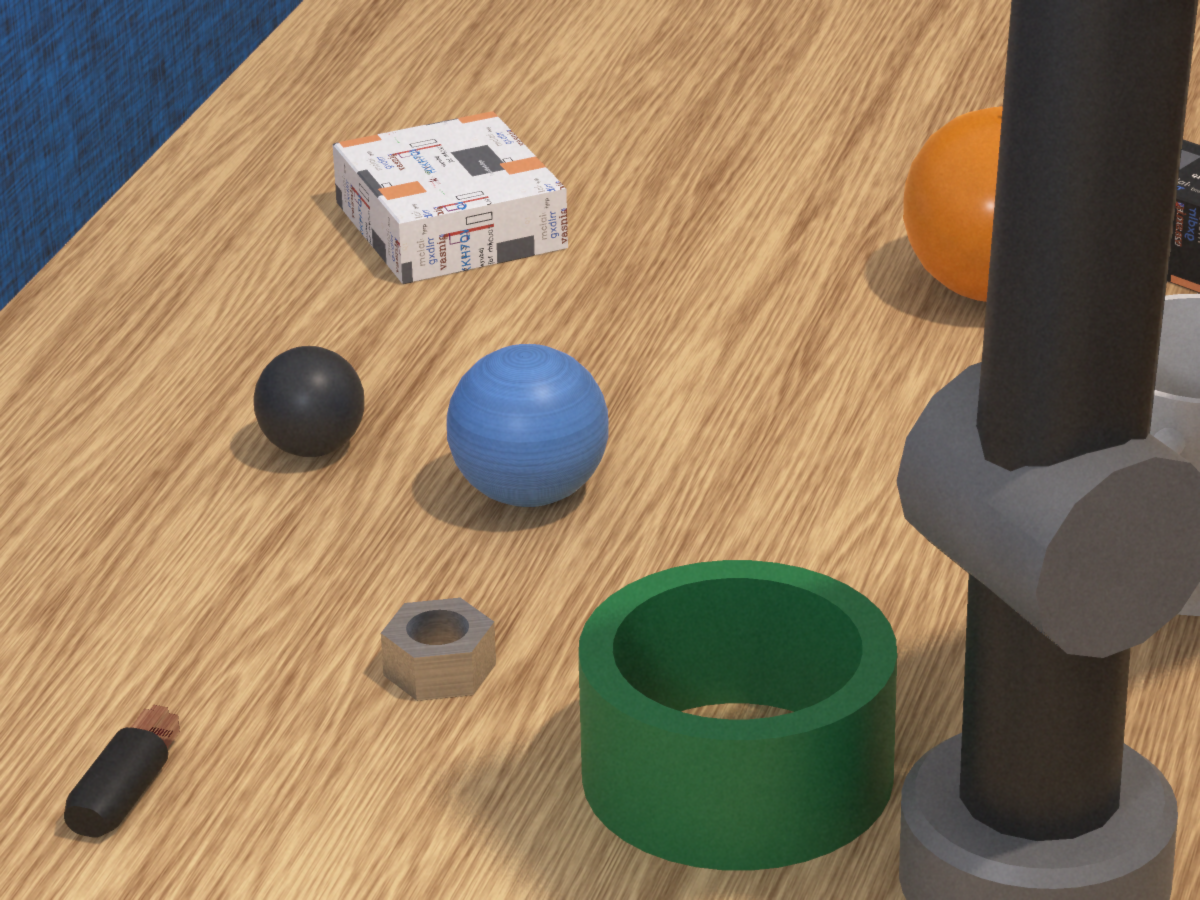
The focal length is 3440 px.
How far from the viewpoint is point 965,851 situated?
3.208 ft

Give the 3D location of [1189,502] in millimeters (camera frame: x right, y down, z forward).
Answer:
(159, 14, 927)

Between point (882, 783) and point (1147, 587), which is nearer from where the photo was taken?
point (1147, 587)

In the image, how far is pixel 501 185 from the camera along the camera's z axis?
135.9 centimetres

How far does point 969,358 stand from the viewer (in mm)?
1290

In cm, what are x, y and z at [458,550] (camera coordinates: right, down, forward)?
(-4.9, 3.5, 118.3)

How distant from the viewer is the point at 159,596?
1.163 metres

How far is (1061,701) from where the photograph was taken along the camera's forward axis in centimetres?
95.6

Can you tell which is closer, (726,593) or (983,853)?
(983,853)

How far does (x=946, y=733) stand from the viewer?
3.563ft

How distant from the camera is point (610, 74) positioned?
4.962 ft

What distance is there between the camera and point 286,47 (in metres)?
1.544

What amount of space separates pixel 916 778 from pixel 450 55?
613 mm

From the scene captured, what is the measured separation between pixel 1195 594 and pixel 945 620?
83mm

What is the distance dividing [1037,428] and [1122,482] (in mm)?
27

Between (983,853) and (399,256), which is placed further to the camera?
(399,256)

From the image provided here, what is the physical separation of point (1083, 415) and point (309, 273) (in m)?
0.514
